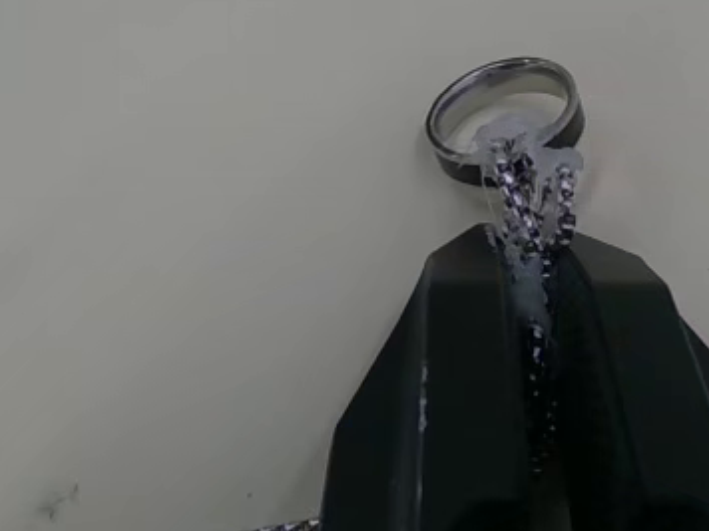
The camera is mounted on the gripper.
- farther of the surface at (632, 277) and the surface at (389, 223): the surface at (389, 223)
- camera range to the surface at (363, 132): 0.107 m
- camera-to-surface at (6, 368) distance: 0.097 m
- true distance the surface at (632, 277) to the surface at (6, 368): 0.072 m
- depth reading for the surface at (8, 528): 0.088 m
